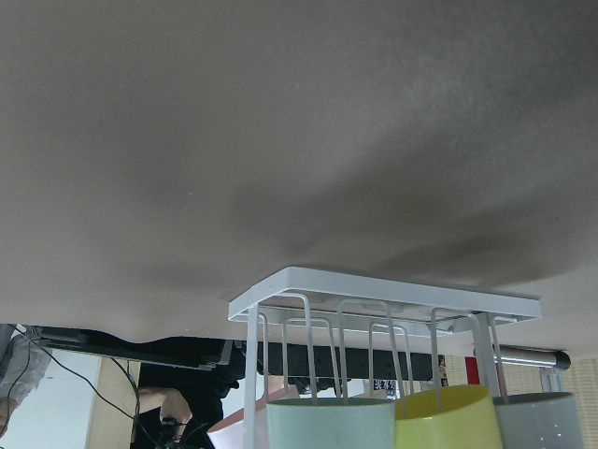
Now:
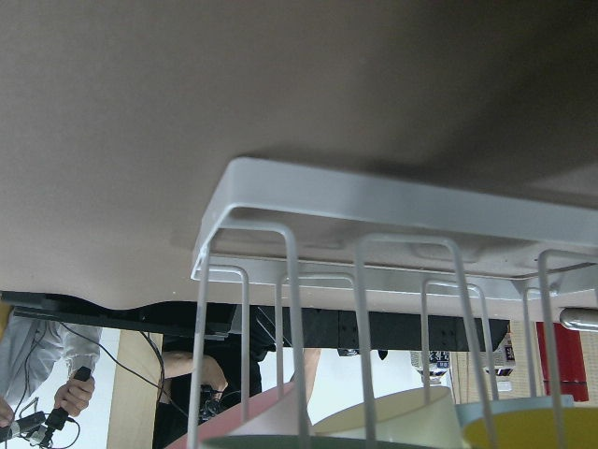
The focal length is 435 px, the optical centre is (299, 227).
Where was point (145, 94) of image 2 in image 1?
[266, 249]
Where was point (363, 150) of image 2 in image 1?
[347, 265]
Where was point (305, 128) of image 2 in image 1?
[324, 259]
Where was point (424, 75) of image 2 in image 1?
[373, 249]
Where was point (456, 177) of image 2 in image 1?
[388, 275]
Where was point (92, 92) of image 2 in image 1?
[245, 248]
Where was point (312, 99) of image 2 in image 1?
[330, 252]
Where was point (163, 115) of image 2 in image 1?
[267, 254]
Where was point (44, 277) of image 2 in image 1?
[102, 316]
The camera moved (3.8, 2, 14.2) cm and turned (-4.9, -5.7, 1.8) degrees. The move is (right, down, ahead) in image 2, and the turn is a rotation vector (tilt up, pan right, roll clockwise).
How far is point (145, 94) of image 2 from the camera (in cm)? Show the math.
Same point in image 1: (266, 249)
Lens distortion: small
With the camera's turn undone = (266, 249) rotated by (4.9, 5.7, -1.8) degrees = (309, 212)
Shift in x = 309 - 145 = 164 px
Pixels from centre = 309 - 299 = 10 px
Depth = (focal length * move right - pixels from centre * move ahead) / shift = (435 * 3.8 - 10 * 14.2) / 164 = (1653 - 142) / 164 = 1511 / 164 = 9.2 cm
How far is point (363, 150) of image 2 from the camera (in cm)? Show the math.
Same point in image 1: (347, 265)
Lens distortion: small
With the camera's turn undone = (347, 265) rotated by (4.9, 5.7, -1.8) degrees = (392, 226)
Shift in y = 226 - 150 = 76 px
Pixels from centre = 226 - 227 = -1 px
Depth = (focal length * move down - pixels from centre * move ahead) / shift = (435 * 2 - (-1) * 14.2) / 76 = (870 - (-14.2)) / 76 = 884.2 / 76 = 11.6 cm
